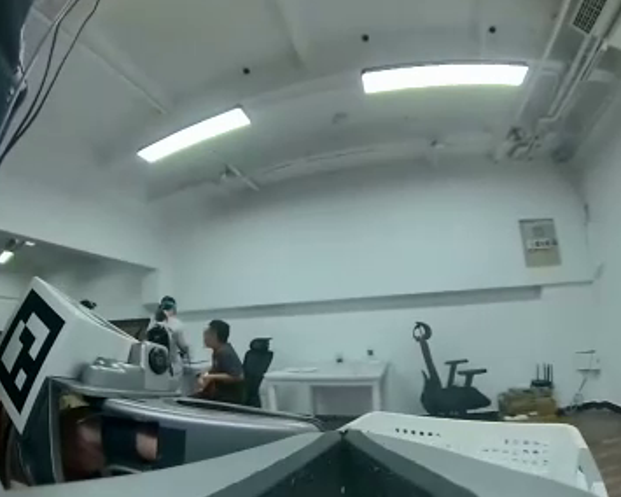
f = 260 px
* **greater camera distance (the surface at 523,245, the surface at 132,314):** the surface at 132,314
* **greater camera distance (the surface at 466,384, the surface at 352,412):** the surface at 352,412
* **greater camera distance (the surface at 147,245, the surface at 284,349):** the surface at 147,245
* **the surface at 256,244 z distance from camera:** 3.5 m
